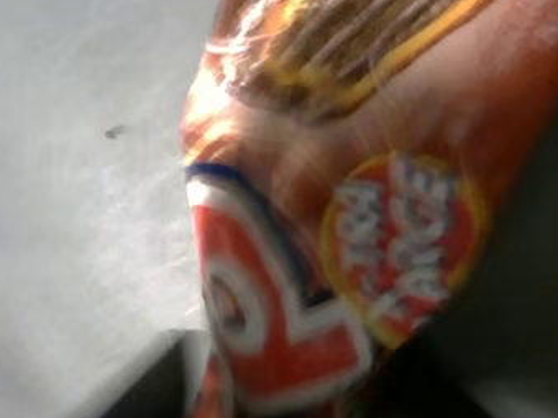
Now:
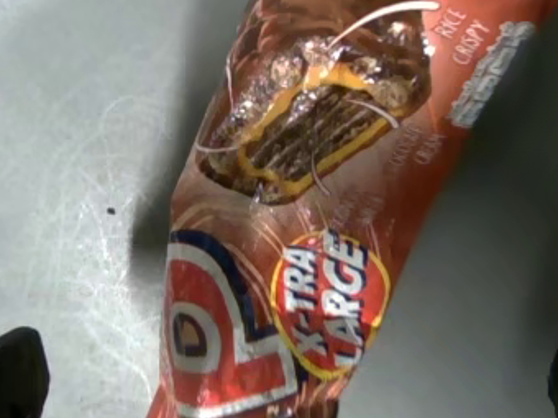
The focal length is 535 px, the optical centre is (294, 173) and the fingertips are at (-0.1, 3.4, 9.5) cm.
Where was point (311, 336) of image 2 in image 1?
[379, 299]
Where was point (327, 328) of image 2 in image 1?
[399, 286]
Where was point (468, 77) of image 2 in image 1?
out of view
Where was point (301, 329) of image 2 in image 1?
[364, 293]
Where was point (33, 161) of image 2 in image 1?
[11, 71]
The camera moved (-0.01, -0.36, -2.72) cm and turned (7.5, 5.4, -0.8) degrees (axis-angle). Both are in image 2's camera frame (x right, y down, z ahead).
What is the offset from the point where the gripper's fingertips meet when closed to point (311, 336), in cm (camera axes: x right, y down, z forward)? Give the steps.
Same point in image 1: (379, 299)
Lens distortion: small
Without the rotation = (379, 299) rotated by (-7.5, -5.4, 0.8) degrees = (328, 375)
Parallax in y = 375 - 336 = 39 px
Pixels from centre = 375 - 173 = 202 px
Depth = (focal length * move down - pixels from centre * move ahead) / parallax = (535 * (-0.36) - 202 * (-2.72)) / 39 = (-192.6 - (-549.44)) / 39 = 356.84 / 39 = 9.1 cm
Right of the camera = (x - centre x) * depth / focal length = (311 - 294) * 9.1 / 535 = 0.3 cm
Down from the camera = (y - centre y) * depth / focal length = (336 - 173) * 9.1 / 535 = 2.8 cm
From the fingertips = (right, down, depth) - fingertips = (0.3, 2.8, 9.1) - (-0.1, 3.4, 9.5) = (0.4, -0.6, -0.4) cm
Would the fingertips close on that exact spot? yes
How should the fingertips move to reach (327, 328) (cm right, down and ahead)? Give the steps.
Same point in image 1: (399, 286)
Lens distortion: small
Without the rotation = (399, 286) rotated by (-7.5, -5.4, 0.8) degrees = (348, 361)
Parallax in y = 361 - 328 = 33 px
Pixels from centre = 361 - 173 = 188 px
Depth = (focal length * move down - pixels from centre * move ahead) / parallax = (535 * (-0.36) - 188 * (-2.72)) / 33 = (-192.6 - (-511.36)) / 33 = 318.76 / 33 = 9.7 cm
Right of the camera = (x - centre x) * depth / focal length = (327 - 294) * 9.7 / 535 = 0.6 cm
Down from the camera = (y - centre y) * depth / focal length = (328 - 173) * 9.7 / 535 = 2.8 cm
From the fingertips = (right, down, depth) - fingertips = (0.6, 2.8, 9.7) - (-0.1, 3.4, 9.5) = (0.7, -0.6, 0.2) cm
Would the fingertips close on that exact spot? yes
